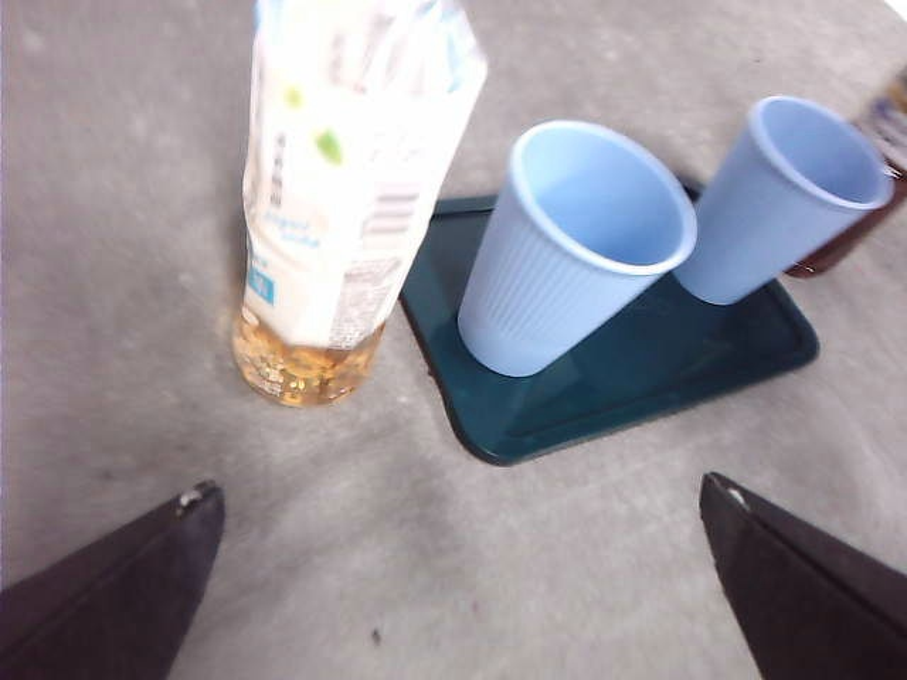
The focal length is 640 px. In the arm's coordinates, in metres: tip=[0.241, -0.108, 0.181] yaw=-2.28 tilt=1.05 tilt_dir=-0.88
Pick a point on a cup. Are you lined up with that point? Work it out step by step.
Cup: pixel (593, 218)
Spot straight below the gripper: (346, 677)
Gap right in the image ≈ 0.087 m
Gap up in the image ≈ 0.191 m
Image right, in the arm's axes = (cos(yaw), sin(yaw)) = (cos(-2.28), sin(-2.28)) = (-0.651, -0.759)
Image up, in the arm's axes = (-sin(yaw), cos(yaw)) = (0.759, -0.651)
Move = gap right × image right + gap up × image up = 0.087 × (-0.651, -0.759) + 0.191 × (0.759, -0.651) = (0.088, -0.190) m
Goal = tip + move = (0.241, -0.108) + (0.088, -0.190) = (0.329, -0.298) m
Length of the move = √(0.088² + (-0.190)²) = 0.209 m
Lined up (within 0.02 m)? 0.209 ≥ 0.02, so no
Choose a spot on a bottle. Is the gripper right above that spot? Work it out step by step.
Bottle: pixel (313, 191)
Spot straight below the gripper: (346, 677)
Gap right in the image ≈ -0.041 m
Gap up in the image ≈ 0.102 m
Image right, in the arm's axes = (cos(yaw), sin(yaw)) = (cos(-2.28), sin(-2.28)) = (-0.651, -0.759)
Image up, in the arm's axes = (-sin(yaw), cos(yaw)) = (0.759, -0.651)
Move = gap right × image right + gap up × image up = -0.041 × (-0.651, -0.759) + 0.102 × (0.759, -0.651) = (0.104, -0.035) m
Goal = tip + move = (0.241, -0.108) + (0.104, -0.035) = (0.345, -0.143) m
Length of the move = √(0.104² + (-0.035)²) = 0.110 m
Lined up (within 0.02 m)? 0.110 ≥ 0.02, so no
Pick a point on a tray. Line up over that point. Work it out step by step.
Tray: pixel (675, 350)
Spot straight below the gripper: (346, 677)
Gap right in the image ≈ 0.180 m
Gap up in the image ≈ 0.189 m
Image right, in the arm's axes = (cos(yaw), sin(yaw)) = (cos(-2.28), sin(-2.28)) = (-0.651, -0.759)
Image up, in the arm's axes = (-sin(yaw), cos(yaw)) = (0.759, -0.651)
Move = gap right × image right + gap up × image up = 0.180 × (-0.651, -0.759) + 0.189 × (0.759, -0.651) = (0.026, -0.260) m
Goal = tip + move = (0.241, -0.108) + (0.026, -0.260) = (0.267, -0.368) m
Length of the move = √(0.026² + (-0.260)²) = 0.261 m
Lined up already (within 0.02 m)? 0.261 ≥ 0.02, so no
